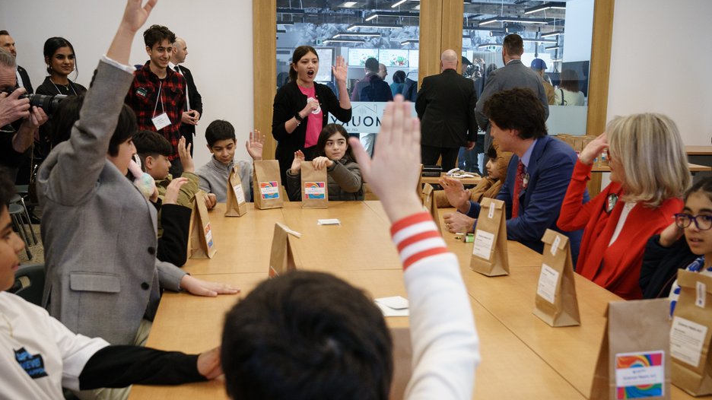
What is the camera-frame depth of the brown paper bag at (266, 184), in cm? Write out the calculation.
Opposite edges: (267, 159), (269, 208)
Real span across the line of sight ≈ 26.5 cm
Span in pixels = √((269 − 267)² + (208 − 159)²) = 49 px
Focal length ≈ 660 px
Distance = focal length × real span ÷ span in pixels = 660 × 26.5 ÷ 49 = 356.9 cm
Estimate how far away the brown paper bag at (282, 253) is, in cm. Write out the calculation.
Opposite edges: (278, 222), (271, 277)
Real span across the line of sight ≈ 15.7 cm
Span in pixels = √((278 − 271)² + (277 − 222)²) = 55 px
Distance = focal length × real span ÷ span in pixels = 660 × 15.7 ÷ 55 = 188.4 cm
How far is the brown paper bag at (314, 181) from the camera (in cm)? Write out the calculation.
Opposite edges: (312, 161), (313, 207)
Real span across the line of sight ≈ 25.3 cm
Span in pixels = √((313 − 312)² + (207 − 161)²) = 46 px
Distance = focal length × real span ÷ span in pixels = 660 × 25.3 ÷ 46 = 363.0 cm
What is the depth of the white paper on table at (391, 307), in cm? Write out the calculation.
Opposite edges: (376, 304), (408, 303)
Real span across the line of sight ≈ 9.2 cm
Span in pixels = √((408 − 376)² + (304 − 303)²) = 32 px
Distance = focal length × real span ÷ span in pixels = 660 × 9.2 ÷ 32 = 189.7 cm
